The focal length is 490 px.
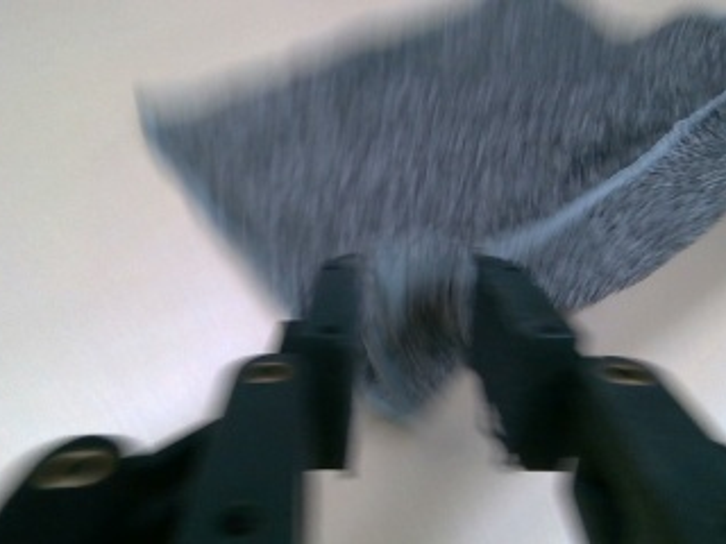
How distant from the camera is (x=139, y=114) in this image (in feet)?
0.785

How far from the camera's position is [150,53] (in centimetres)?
26.5

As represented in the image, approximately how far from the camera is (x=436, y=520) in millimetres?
148

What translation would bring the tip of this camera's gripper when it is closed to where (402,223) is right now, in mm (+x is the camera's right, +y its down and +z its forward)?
(4, -28, 93)

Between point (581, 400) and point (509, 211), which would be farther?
point (509, 211)

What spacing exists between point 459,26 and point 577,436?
0.890ft

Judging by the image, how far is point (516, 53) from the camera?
0.272 metres

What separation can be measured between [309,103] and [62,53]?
0.137 metres

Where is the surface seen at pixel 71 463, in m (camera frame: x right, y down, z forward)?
(-0.036, 0.024, 0.062)

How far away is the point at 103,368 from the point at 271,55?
0.184 meters

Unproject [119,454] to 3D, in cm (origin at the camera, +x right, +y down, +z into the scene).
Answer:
(-3.1, 2.3, 6.3)

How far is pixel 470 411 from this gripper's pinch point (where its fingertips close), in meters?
0.071

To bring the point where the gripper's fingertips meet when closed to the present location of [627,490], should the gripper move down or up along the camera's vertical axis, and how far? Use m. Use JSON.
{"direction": "down", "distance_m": 0.018}

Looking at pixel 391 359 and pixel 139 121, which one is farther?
pixel 139 121

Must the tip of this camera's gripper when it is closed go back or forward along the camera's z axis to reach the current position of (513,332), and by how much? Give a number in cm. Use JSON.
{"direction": "back", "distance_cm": 3.2}

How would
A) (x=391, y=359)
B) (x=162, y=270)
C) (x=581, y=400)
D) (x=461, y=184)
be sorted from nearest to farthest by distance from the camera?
(x=581, y=400)
(x=391, y=359)
(x=162, y=270)
(x=461, y=184)

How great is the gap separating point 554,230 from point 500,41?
0.151m

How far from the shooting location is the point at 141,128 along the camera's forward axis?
9.22 inches

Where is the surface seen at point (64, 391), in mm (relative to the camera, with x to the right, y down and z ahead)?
(-99, 40, 166)

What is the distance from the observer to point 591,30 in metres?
0.287

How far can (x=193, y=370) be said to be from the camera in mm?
171

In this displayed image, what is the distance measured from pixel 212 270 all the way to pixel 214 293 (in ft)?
0.034

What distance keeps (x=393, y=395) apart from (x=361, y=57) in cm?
19.1

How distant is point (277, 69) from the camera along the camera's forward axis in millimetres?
261

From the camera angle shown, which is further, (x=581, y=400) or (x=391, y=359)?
(x=391, y=359)

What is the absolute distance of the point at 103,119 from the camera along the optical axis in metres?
0.236

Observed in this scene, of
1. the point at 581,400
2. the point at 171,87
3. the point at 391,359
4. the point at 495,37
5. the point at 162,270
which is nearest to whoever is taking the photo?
the point at 581,400
